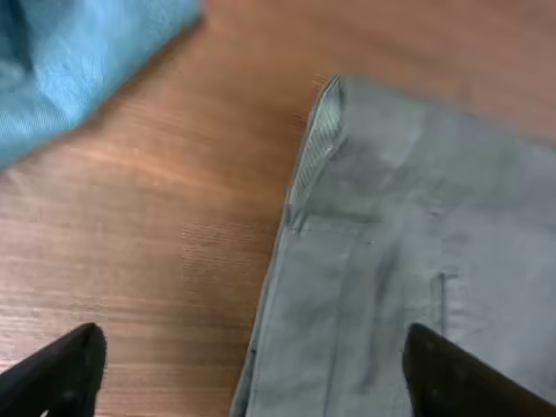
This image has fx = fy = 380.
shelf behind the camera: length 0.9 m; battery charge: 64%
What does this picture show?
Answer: A gripper's two dark fingers are over a wooden surface with a grey garment-like cloth on the right and a blue cloth in the upper left corner.
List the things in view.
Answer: Grey cloth, blue cloth, wooden surface, two dark gripper fingers
Work out how far the spot at pixel 313,118 is from the camera's viewpoint. A rough figure will do.
Answer: 8 in
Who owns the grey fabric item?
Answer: The photo can't tell me who owns it.
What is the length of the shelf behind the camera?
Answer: 0.9 m
The spot at pixel 476,41 — depth? A rough figure will do.
Answer: 9 in
How far apart are the spot at pixel 522,339 and the point near 441,209 in real space, point to point? A rough figure will do.
Answer: 5 in
